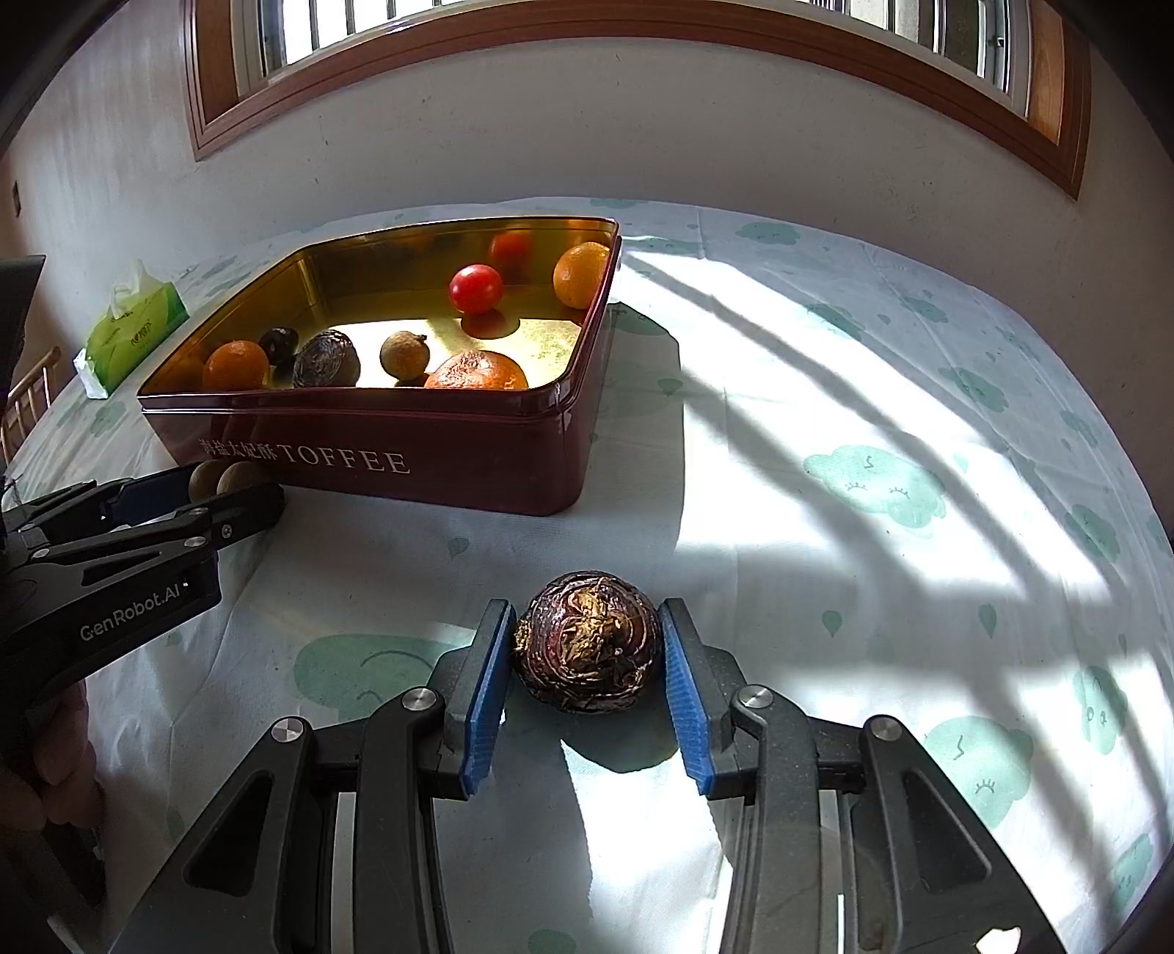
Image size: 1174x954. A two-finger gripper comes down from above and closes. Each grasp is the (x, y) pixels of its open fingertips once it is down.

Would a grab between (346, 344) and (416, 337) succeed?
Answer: No

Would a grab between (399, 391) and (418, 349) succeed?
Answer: Yes

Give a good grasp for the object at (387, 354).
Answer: [[371, 371], [452, 366]]

